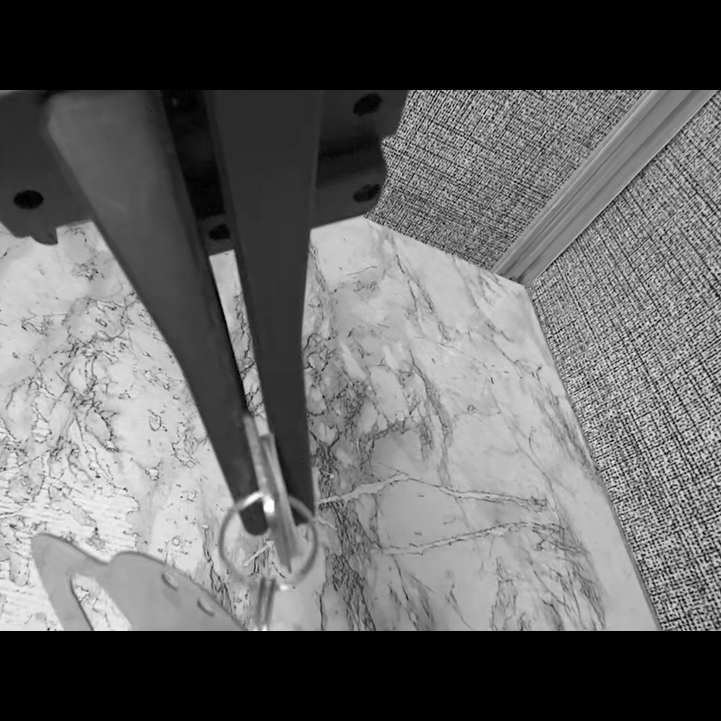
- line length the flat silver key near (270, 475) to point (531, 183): 74.3 cm
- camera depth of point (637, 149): 72.6 cm
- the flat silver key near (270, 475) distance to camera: 9.1 cm
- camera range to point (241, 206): 9.1 cm
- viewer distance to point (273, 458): 9.3 cm
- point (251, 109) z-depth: 9.0 cm
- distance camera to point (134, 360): 36.4 cm
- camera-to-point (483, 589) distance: 40.9 cm
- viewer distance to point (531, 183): 76.2 cm
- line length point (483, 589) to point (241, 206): 38.6 cm
